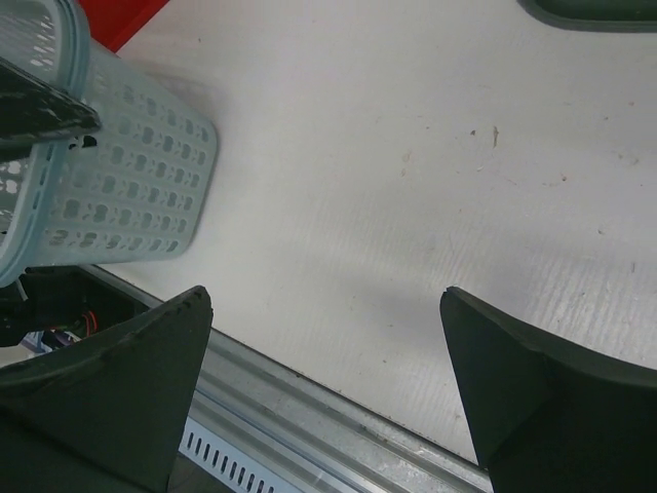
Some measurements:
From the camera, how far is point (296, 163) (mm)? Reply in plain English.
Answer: Point (296, 163) appears at a camera distance of 364 millimetres.
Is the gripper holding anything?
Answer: No, there is nothing between the gripper's fingers.
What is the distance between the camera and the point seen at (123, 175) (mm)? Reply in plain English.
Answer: The z-distance from the camera to the point seen at (123, 175) is 300 millimetres.
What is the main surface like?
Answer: A flat, scuffed white surface
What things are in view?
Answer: A pale blue-green plastic basket, part of a red object, the edge of a dark green object, metal rails, and two dark gripper fingers.
